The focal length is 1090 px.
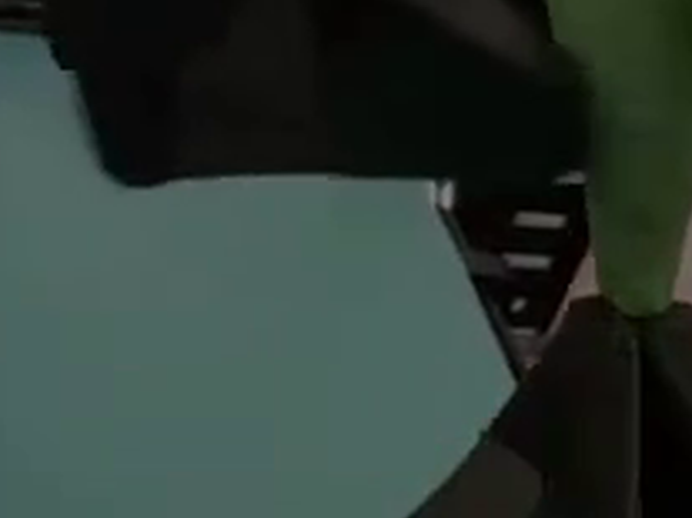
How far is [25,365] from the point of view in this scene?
527mm

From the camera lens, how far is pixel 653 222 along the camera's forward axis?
3.97 inches

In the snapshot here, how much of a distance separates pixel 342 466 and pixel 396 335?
0.344 feet

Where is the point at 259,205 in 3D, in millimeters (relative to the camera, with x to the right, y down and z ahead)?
(-49, -33, 673)

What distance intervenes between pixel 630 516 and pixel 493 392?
52.9cm

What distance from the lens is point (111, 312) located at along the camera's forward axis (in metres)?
0.569

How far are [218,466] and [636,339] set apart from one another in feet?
1.402

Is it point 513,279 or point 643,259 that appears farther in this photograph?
point 513,279

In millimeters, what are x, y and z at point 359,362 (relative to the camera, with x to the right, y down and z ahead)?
(9, 53, 582)

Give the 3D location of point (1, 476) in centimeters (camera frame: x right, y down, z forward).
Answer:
(-13.5, 8.6, 47.6)

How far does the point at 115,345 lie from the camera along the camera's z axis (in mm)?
550

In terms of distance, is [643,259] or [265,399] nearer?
[643,259]

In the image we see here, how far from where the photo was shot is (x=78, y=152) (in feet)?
2.196

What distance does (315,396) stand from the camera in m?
0.554

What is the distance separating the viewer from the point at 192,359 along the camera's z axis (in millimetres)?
556

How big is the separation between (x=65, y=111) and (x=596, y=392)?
2.140 ft

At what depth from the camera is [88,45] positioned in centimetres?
12.9

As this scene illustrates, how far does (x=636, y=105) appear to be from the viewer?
97mm

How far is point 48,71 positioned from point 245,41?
2.110ft

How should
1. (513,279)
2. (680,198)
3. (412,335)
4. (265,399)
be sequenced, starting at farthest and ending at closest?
(513,279), (412,335), (265,399), (680,198)

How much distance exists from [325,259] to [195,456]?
0.175 meters

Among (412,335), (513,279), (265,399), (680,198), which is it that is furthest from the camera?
(513,279)

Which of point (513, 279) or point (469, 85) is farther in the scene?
point (513, 279)
